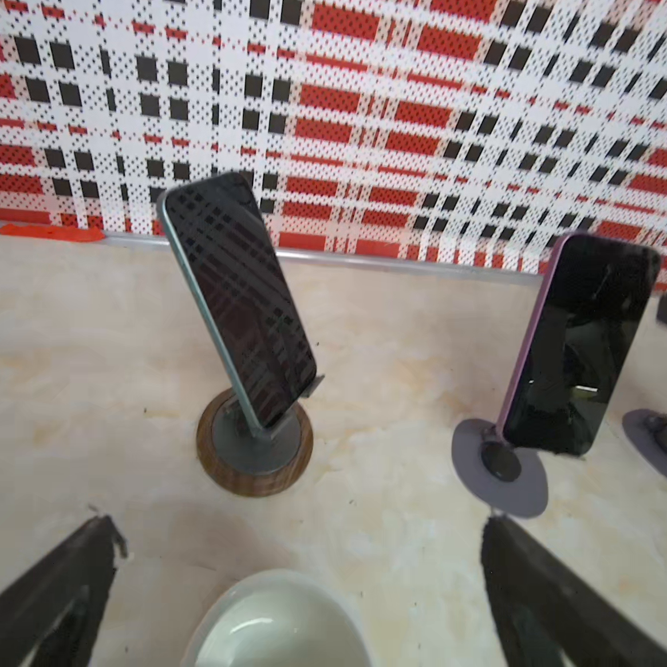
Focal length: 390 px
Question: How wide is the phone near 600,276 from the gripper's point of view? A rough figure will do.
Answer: 7 cm

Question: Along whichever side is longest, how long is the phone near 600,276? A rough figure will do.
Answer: 15 cm

